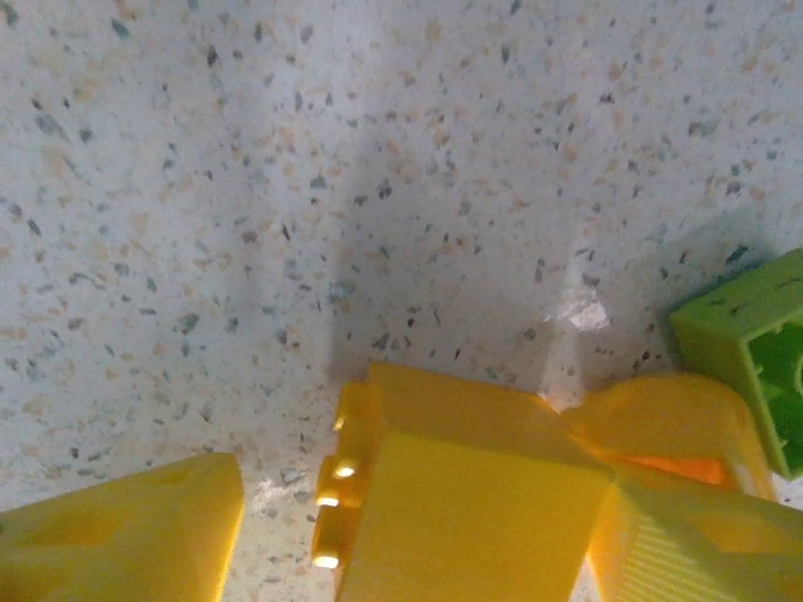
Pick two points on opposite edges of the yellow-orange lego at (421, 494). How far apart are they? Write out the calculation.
Actual size ≈ 4.5 cm
Opposite edges: (321, 474), (591, 529)
Size in the image = √((591 − 321)² + (529 − 474)²) = 276 px
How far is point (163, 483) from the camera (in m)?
0.077
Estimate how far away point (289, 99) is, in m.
0.088
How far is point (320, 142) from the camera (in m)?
0.090
